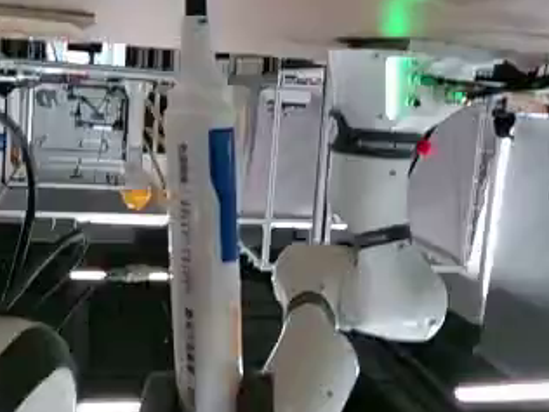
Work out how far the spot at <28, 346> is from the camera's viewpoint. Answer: 0.371 m
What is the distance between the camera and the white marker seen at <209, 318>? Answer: 0.135 m
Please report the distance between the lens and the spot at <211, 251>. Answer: 0.132 m
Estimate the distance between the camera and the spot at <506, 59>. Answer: 0.870 m
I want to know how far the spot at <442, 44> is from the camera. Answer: 0.809 m
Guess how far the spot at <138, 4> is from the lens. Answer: 0.636 m
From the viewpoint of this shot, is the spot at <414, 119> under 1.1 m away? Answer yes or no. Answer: yes
